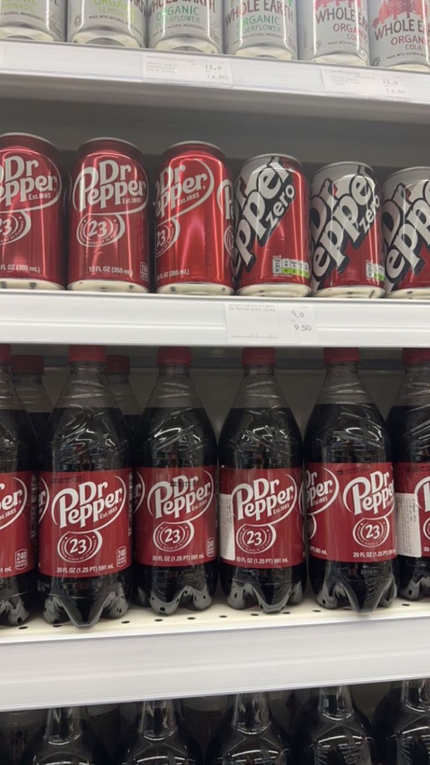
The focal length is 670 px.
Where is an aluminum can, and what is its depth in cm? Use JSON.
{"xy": [109, 218], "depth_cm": 53.2}
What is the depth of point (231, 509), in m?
0.56
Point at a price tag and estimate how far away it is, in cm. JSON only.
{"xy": [187, 69], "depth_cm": 54.0}
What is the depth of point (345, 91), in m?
0.55
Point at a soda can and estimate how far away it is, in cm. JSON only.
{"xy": [193, 222], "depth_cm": 54.0}
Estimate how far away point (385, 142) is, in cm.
74.4
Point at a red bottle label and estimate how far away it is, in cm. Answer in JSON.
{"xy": [85, 523], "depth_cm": 51.5}
